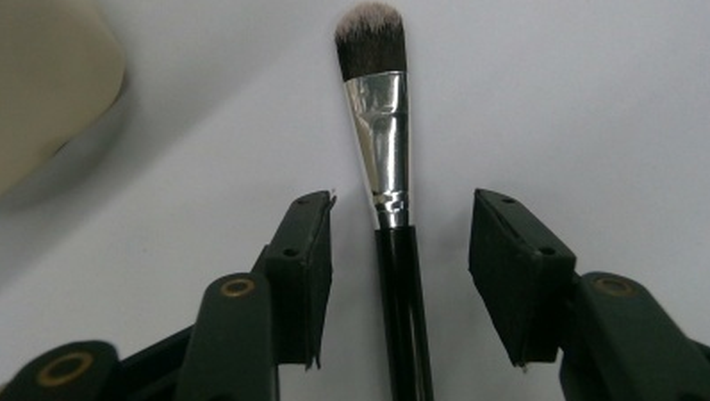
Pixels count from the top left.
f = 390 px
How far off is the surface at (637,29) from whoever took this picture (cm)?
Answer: 11.7 cm
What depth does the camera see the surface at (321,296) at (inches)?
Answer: 3.3 in
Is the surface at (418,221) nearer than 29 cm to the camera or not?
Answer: Yes
